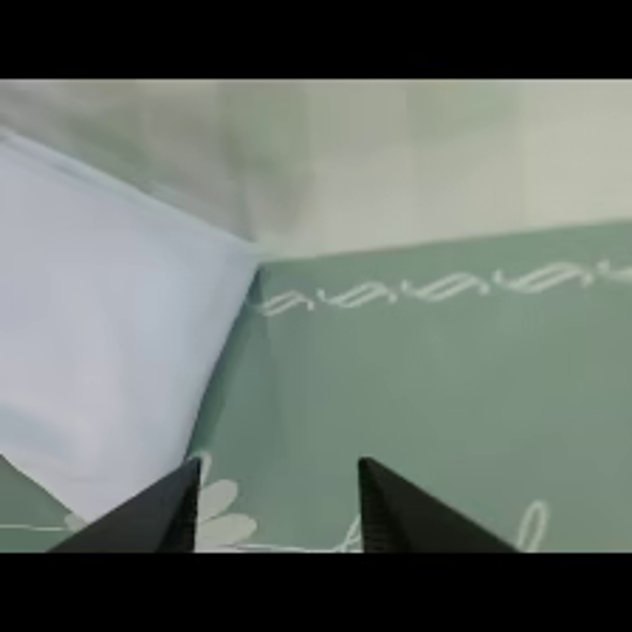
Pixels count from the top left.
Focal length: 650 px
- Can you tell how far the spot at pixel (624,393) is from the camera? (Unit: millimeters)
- 242 mm.
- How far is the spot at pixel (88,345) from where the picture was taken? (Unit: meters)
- Somewhere near 0.333 m.
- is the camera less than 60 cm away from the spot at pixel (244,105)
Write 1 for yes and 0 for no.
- 1
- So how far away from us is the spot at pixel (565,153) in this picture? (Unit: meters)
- I'd estimate 0.241 m.
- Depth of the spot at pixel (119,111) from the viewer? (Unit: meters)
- 0.307 m from the camera.
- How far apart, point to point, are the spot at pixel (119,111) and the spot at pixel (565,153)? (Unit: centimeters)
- It comes to 19.7 cm.
